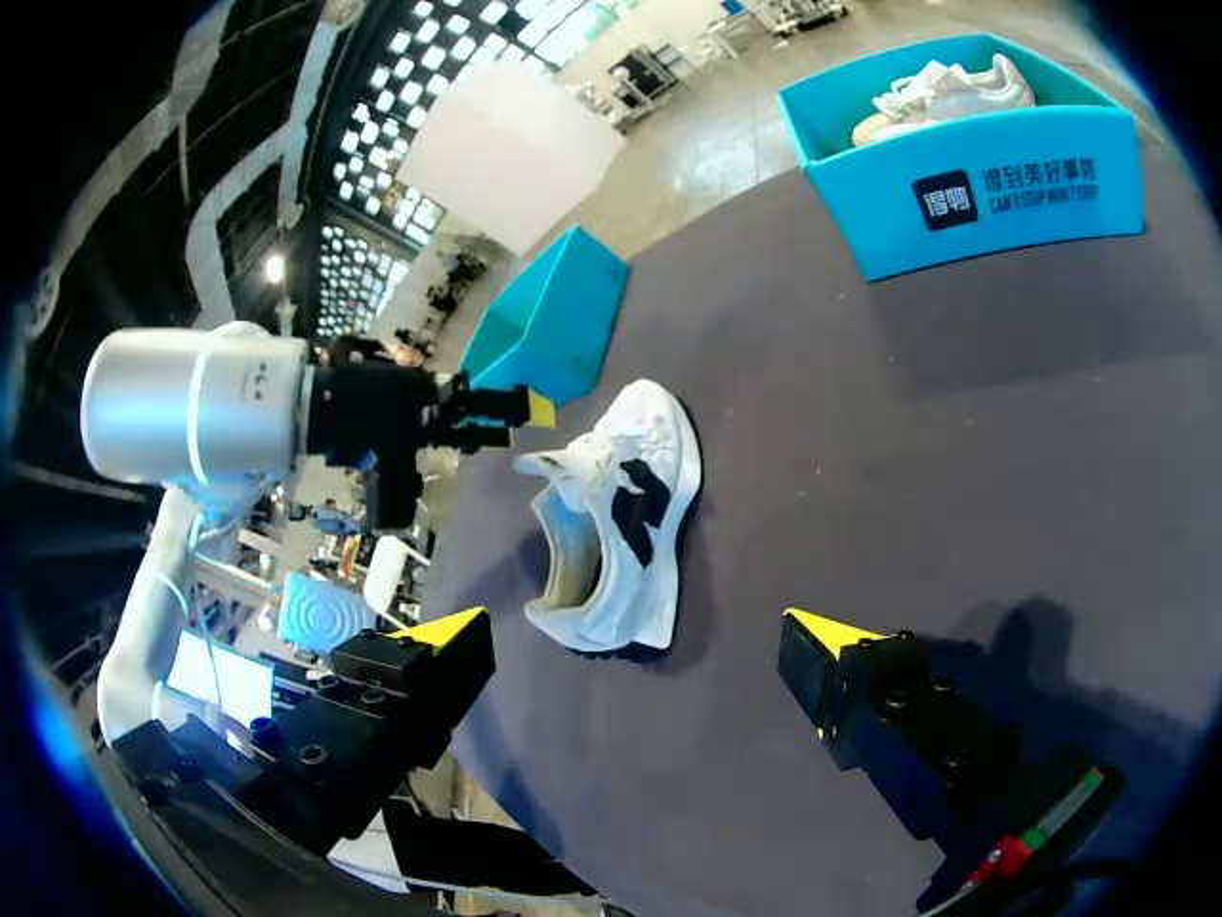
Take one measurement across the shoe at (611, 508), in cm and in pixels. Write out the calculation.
Physical size: about 22.4 cm
Endpoints: (605, 411), (621, 650)
Size in pixels = sqrt((621 - 605)^2 + (650 - 411)^2) = 240 px
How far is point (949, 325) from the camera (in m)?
0.246
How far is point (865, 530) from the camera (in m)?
0.255
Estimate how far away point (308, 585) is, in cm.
226.7
